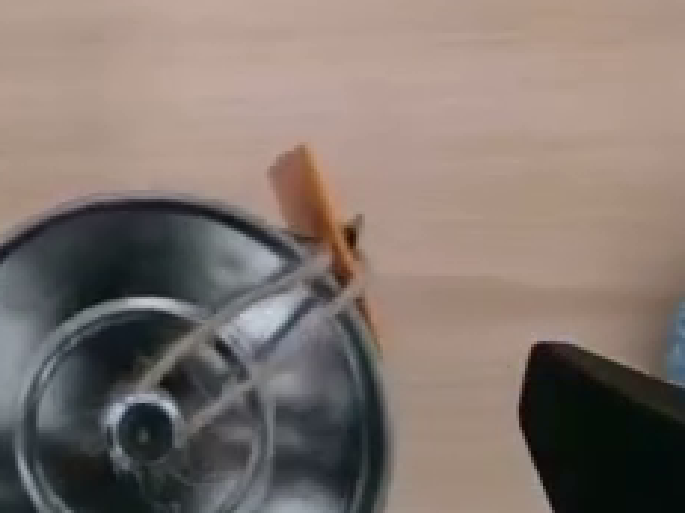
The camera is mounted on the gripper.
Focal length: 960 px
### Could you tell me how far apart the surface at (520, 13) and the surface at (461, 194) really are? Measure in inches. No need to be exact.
Roughly 2 inches.

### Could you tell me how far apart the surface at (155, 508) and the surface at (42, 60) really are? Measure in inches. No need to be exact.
Roughly 5 inches.

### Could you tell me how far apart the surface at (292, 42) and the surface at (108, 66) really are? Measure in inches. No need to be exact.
Roughly 2 inches.

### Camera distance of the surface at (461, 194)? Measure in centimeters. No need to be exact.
Approximately 25 centimeters.

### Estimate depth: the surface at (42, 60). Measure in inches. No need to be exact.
Looks like 9 inches.

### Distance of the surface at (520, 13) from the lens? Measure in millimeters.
Roughly 260 millimeters from the viewpoint.

